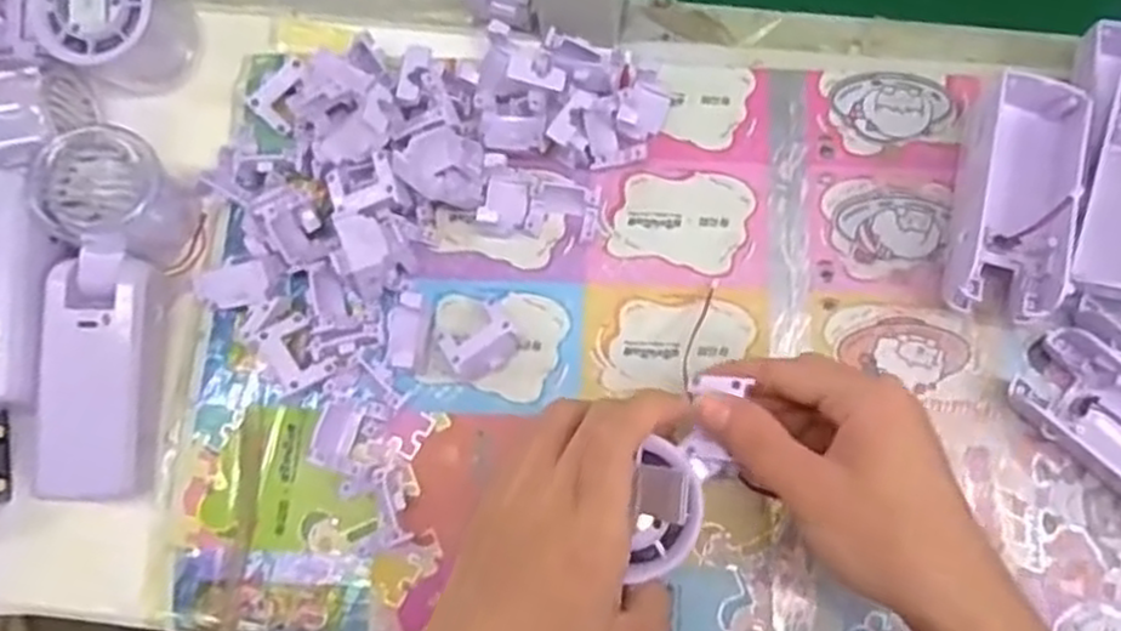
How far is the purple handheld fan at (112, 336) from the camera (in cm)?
39.5
